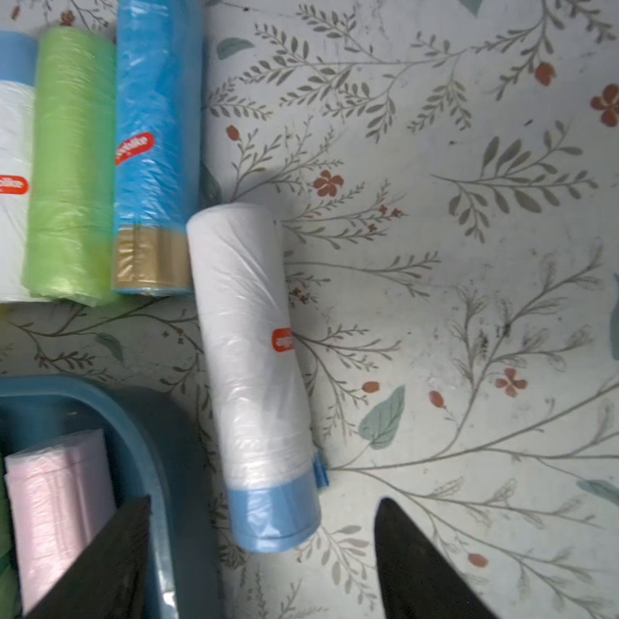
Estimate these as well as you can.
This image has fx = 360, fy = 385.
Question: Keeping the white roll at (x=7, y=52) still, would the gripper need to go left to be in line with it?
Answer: yes

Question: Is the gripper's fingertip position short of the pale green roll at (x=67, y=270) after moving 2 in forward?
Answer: yes

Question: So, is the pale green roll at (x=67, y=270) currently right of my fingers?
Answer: no

